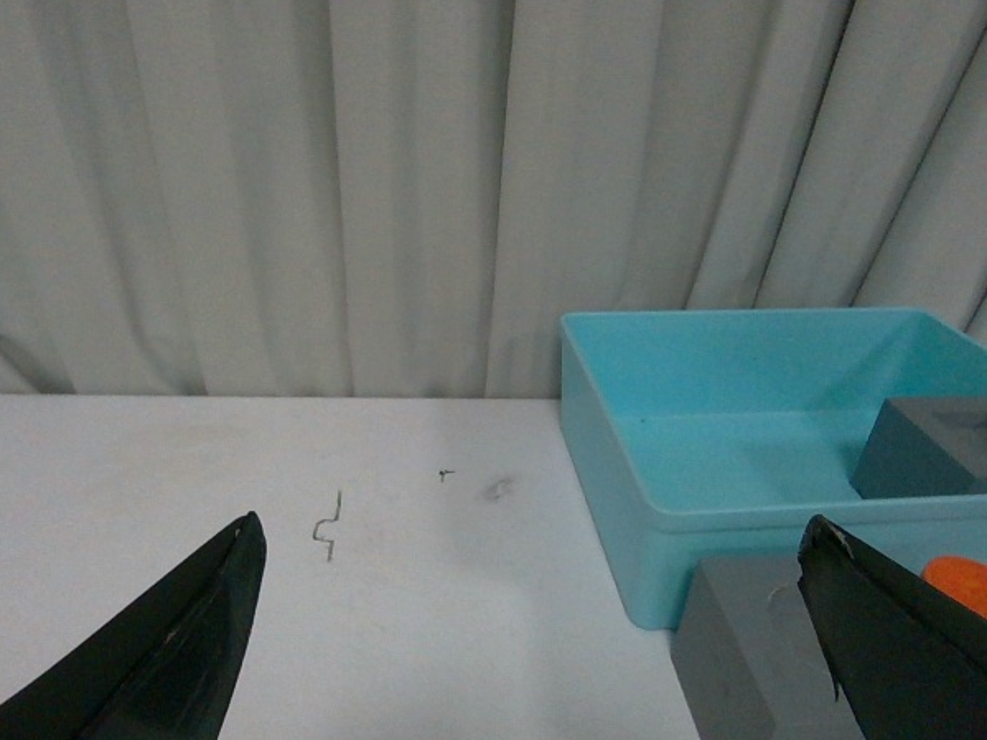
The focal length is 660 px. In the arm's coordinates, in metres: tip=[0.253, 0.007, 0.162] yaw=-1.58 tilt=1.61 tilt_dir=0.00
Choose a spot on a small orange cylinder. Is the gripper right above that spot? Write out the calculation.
Small orange cylinder: pixel (958, 577)
Spot straight below the gripper: below the picture
Gap right in the picture ~ 0.245 m
Gap up in the picture ~ 0.164 m
Picture right, in the arm's axes = (cos(yaw), sin(yaw)) = (cos(-1.58), sin(-1.58)) = (-0.009, -1.000)
Picture up, in the arm's axes = (-sin(yaw), cos(yaw)) = (1.000, -0.009)
Move = gap right * picture right + gap up * picture up = 0.245 * (-0.009, -1.000) + 0.164 * (1.000, -0.009) = (0.162, -0.246) m
Goal = tip + move = (0.253, 0.007) + (0.162, -0.246) = (0.415, -0.239) m
Distance to move = sqrt(0.162**2 + (-0.246)**2) = 0.295 m
Lined up (within 0.02 m)? 0.295 >= 0.02, so no
